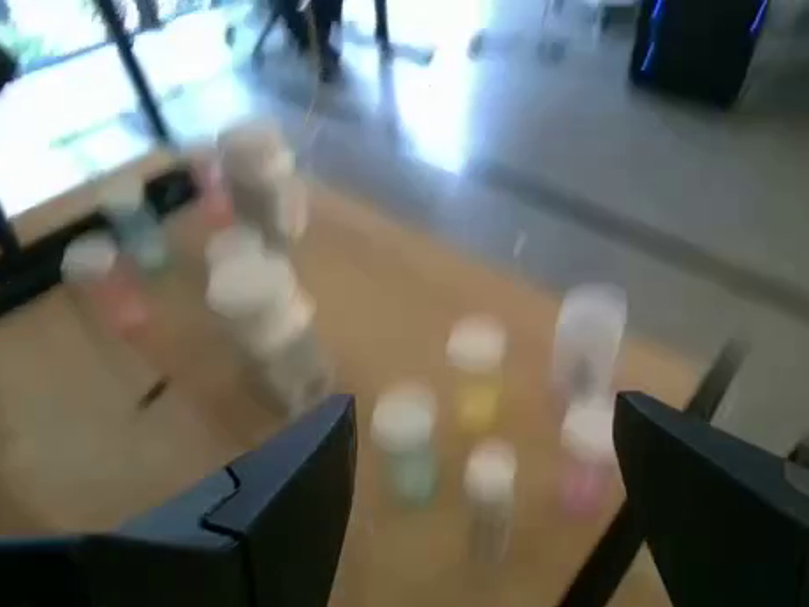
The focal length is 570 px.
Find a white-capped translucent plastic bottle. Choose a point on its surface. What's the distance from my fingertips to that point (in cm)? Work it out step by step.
Where the fingertips would meet: at (495, 413), depth ≈ 10.9 cm
White-capped translucent plastic bottle: at (591, 358), depth ≈ 30.1 cm
Ahead = object depth - fingertip depth = 30.1 - 10.9 = 19.2 cm
Right of the fingertips ≈ 7.0 cm
Down from the fingertips ≈ 0.3 cm
Total distance = sqrt(ahead^2 + right^2 + down^2) = sqrt(19.2^2 + 7.0^2 + 0.3^2) = 20.4 cm
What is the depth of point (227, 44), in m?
3.253
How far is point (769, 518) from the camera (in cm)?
6.4
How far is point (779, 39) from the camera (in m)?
2.693
